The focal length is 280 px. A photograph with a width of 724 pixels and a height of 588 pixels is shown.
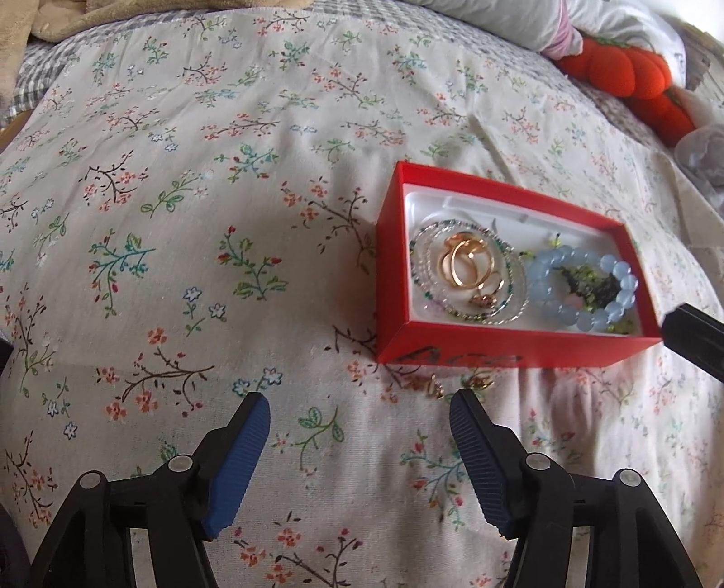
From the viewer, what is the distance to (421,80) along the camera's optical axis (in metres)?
0.306

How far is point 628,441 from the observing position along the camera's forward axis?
171 millimetres

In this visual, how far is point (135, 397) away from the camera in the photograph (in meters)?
0.129

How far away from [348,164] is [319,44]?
0.668 ft

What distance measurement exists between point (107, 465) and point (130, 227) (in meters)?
0.138

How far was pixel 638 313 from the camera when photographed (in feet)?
0.556

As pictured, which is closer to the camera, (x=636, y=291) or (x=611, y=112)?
(x=636, y=291)

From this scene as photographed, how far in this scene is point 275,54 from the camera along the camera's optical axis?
0.284 metres

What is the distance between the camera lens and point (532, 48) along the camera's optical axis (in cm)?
48.5

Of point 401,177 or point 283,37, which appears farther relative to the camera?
point 283,37

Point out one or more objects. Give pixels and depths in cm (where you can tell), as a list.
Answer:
- pale blue bead bracelet [584, 290]
- red jewelry box [498, 351]: 15.4 cm

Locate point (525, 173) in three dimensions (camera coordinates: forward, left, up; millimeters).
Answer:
(271, -153, 124)

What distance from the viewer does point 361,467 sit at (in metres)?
0.146

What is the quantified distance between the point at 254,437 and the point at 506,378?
0.488 feet

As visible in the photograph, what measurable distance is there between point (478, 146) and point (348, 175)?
0.152m

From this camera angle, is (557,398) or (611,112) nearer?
(557,398)

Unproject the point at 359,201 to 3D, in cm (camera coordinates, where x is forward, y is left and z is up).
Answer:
(21.2, 0.3, 6.8)

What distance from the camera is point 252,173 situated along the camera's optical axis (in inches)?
8.03
